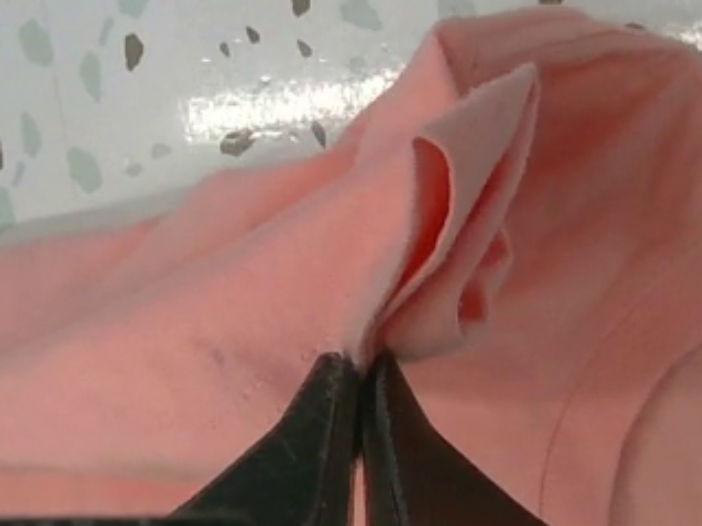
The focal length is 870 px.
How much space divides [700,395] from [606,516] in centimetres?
4.6

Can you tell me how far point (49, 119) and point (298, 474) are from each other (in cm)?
26.9

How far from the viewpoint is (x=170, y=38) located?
29.3 centimetres

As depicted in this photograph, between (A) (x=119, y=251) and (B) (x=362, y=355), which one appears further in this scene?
(A) (x=119, y=251)

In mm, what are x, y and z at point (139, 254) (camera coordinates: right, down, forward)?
(-74, -3, 307)

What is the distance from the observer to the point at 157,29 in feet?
0.969

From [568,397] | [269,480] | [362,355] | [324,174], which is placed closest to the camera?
[269,480]

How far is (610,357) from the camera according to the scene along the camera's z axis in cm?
23.7

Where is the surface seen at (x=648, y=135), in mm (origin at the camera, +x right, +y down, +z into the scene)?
(77, -33, 222)

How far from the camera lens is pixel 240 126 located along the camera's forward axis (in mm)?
287

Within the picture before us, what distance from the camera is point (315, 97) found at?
0.893 feet

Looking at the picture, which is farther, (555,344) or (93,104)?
(93,104)

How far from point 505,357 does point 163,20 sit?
0.523 feet

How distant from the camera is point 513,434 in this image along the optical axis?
0.255 m

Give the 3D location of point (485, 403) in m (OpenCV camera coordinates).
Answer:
(0.040, 0.042, 0.255)

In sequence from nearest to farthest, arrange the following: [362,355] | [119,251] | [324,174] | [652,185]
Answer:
1. [362,355]
2. [652,185]
3. [324,174]
4. [119,251]

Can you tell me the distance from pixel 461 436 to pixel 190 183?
0.126 meters

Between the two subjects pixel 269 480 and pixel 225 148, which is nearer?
pixel 269 480

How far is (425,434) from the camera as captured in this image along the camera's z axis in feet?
0.340

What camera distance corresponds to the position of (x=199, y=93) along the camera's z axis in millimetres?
292

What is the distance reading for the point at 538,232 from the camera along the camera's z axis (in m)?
0.236

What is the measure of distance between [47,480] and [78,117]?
0.463 ft

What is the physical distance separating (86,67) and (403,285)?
211 mm
